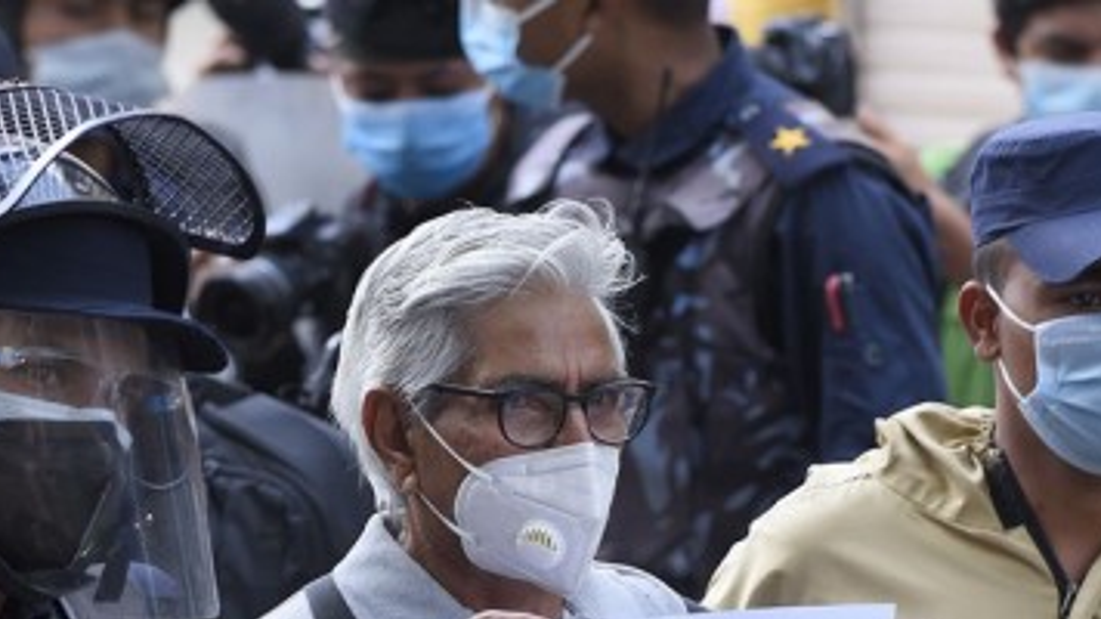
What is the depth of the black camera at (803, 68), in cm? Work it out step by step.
Edge pixels: (755, 49), (856, 112)
Physical span ≈ 23.5 cm
Span in pixels = √((856 − 755)² + (112 − 49)²) = 119 px
Focal length ≈ 6600 px
Depth = focal length × physical span ÷ span in pixels = 6600 × 23.5 ÷ 119 = 1303.4 cm
